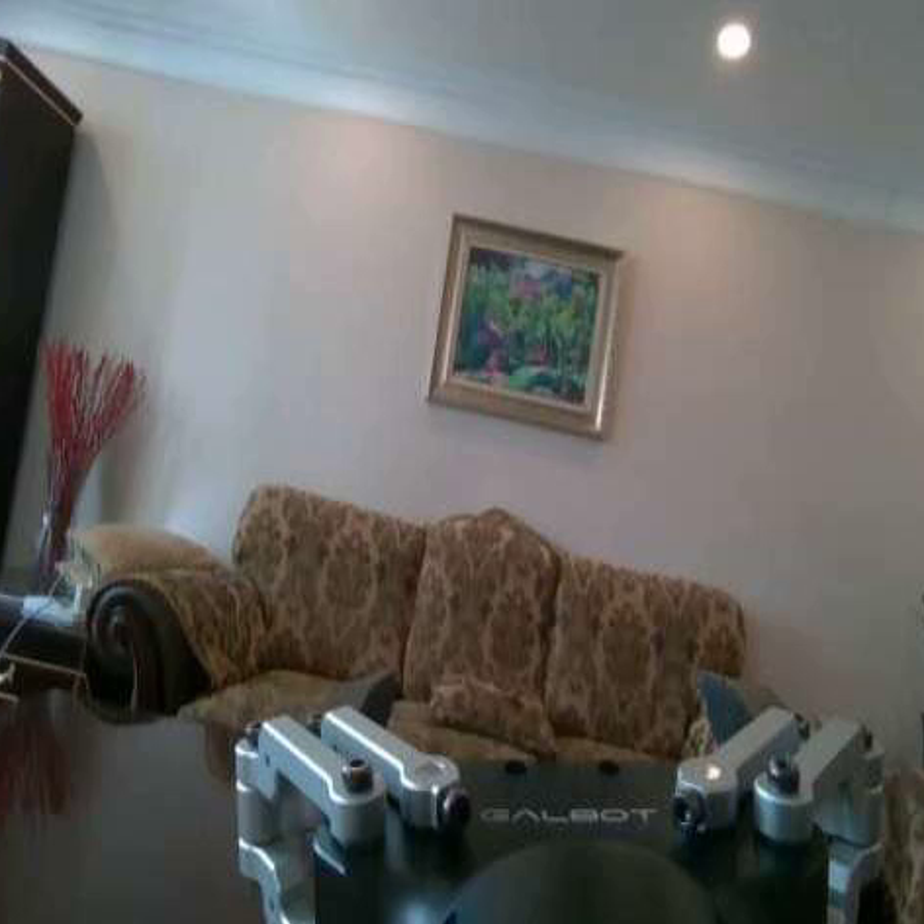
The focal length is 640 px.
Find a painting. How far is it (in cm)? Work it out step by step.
Position in the image: (523, 347)
Endpoints: (442, 314), (611, 338)
Span in the image = sqrt((611 - 442)**2 + (338 - 314)**2) = 171 px
Physical span ~ 76.8 cm
Depth = focal length * physical span / span in the image = 640 * 76.8 / 171 = 287.4 cm
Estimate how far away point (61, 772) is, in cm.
112.7
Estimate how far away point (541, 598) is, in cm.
252.2
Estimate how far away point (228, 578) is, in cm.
239.2
